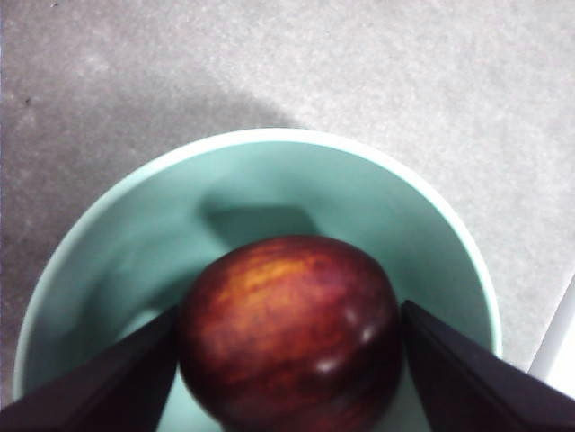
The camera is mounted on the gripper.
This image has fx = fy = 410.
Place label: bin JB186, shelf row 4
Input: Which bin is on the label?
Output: Bin JB186
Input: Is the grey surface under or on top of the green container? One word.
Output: Under
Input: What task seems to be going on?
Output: Gripping a dark red fruit
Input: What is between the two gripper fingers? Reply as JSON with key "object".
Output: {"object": "dark red plum-like fruit"}
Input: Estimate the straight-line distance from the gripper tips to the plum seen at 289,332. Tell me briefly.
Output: Estimated at 3.2 centimetres.
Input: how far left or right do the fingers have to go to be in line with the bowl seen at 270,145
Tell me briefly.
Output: 0.7 centimetres left, more or less.
